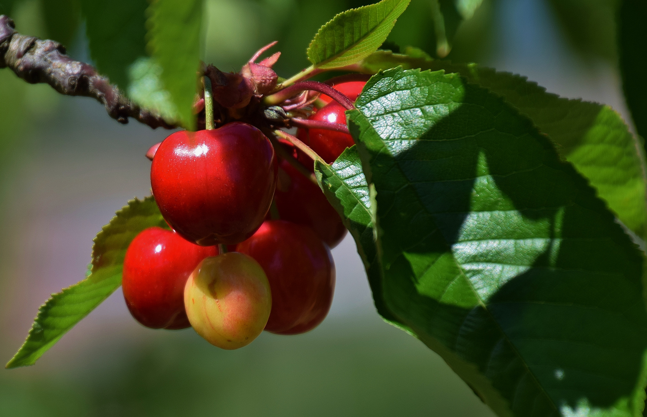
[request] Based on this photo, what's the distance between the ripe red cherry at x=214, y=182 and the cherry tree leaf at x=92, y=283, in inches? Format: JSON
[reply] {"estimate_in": 2}
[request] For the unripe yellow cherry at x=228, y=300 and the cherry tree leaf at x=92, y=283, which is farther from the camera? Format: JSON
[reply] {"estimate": "cherry tree leaf"}
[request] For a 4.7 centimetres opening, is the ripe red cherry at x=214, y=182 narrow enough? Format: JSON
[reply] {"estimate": true}
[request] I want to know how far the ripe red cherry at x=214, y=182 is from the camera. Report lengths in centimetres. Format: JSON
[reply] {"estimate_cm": 13}
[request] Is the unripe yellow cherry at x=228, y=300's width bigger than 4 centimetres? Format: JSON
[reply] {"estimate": false}
